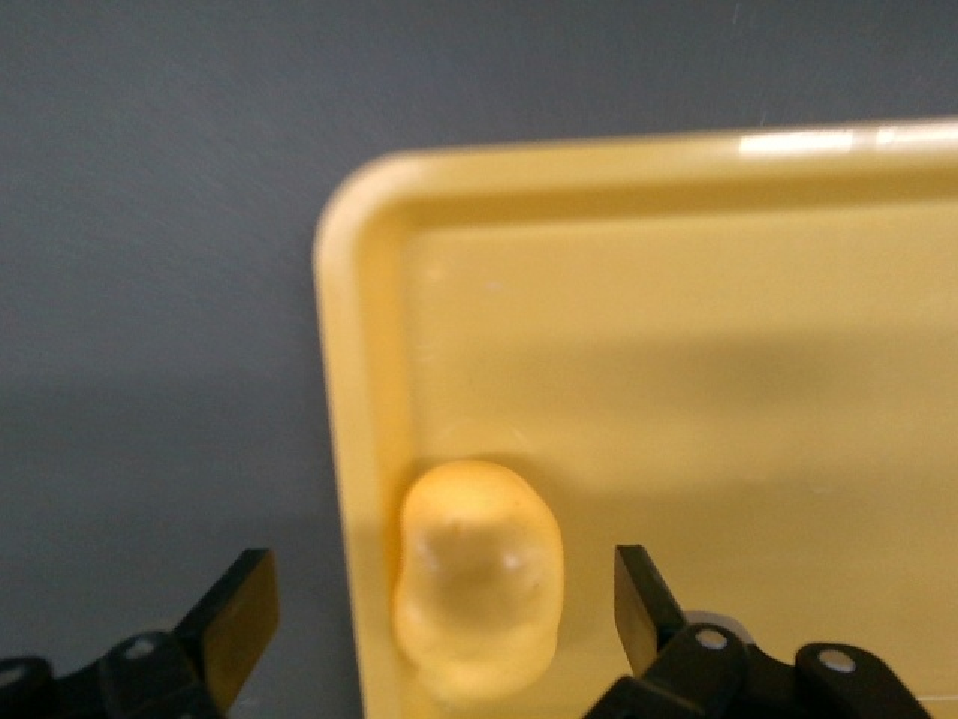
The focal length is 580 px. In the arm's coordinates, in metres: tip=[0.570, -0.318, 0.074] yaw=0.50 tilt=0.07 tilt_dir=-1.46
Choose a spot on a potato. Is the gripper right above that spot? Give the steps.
Potato: pixel (479, 578)
Going straight down, the gripper lands at: (456, 529)
Gap right in the picture ≈ 0.007 m
Gap up in the picture ≈ -0.015 m
Picture right, in the arm's axes = (cos(yaw), sin(yaw)) = (cos(0.50), sin(0.50)) = (0.878, 0.479)
Picture up, in the arm's axes = (-sin(yaw), cos(yaw)) = (-0.479, 0.878)
Move = gap right × picture right + gap up × picture up = 0.007 × (0.878, 0.479) + (-0.015) × (-0.479, 0.878) = (0.013, -0.010) m
New position = tip + move = (0.570, -0.318) + (0.013, -0.010) = (0.583, -0.328) m
Distance to move = √(0.013² + (-0.010)²) = 0.016 m
Lined up (within 0.02 m)? 0.016 < 0.02, so yes
